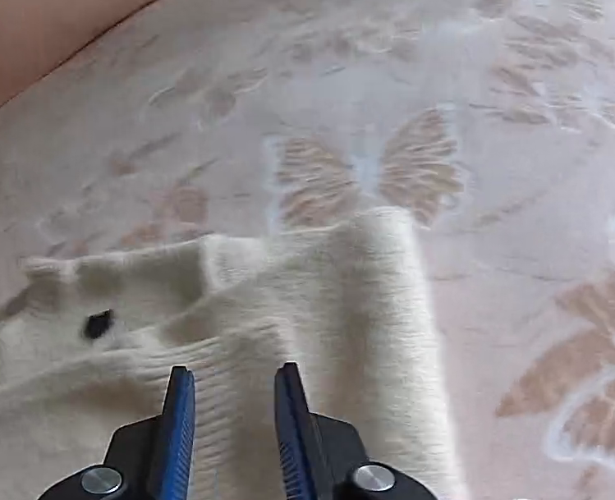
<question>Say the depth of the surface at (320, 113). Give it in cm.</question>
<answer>It's roughly 38.7 cm from the lens.</answer>
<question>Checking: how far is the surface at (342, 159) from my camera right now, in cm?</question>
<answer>Around 34.5 cm.</answer>
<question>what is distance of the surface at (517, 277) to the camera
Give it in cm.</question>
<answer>Estimated at 24.7 cm.</answer>
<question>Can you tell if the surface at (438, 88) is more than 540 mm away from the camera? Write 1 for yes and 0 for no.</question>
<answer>0</answer>
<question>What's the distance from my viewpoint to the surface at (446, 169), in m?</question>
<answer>Roughly 0.309 m.</answer>
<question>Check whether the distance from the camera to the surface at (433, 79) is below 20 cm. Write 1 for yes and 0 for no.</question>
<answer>0</answer>
